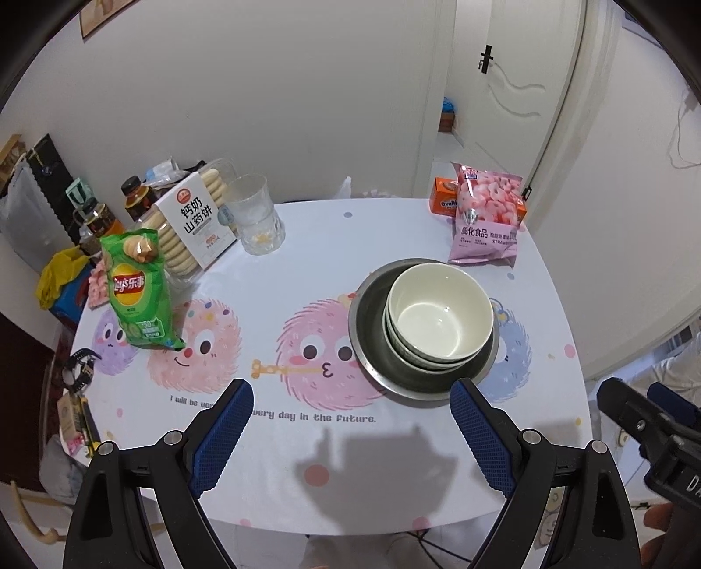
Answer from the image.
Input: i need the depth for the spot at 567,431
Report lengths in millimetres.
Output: ~269 millimetres
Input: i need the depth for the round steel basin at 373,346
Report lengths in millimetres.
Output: ~307 millimetres
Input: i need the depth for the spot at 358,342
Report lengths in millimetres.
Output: ~293 millimetres
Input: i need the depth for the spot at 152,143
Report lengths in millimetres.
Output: ~728 millimetres
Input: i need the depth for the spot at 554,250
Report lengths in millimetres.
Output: ~1094 millimetres
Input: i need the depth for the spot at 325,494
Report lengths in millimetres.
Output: ~258 millimetres
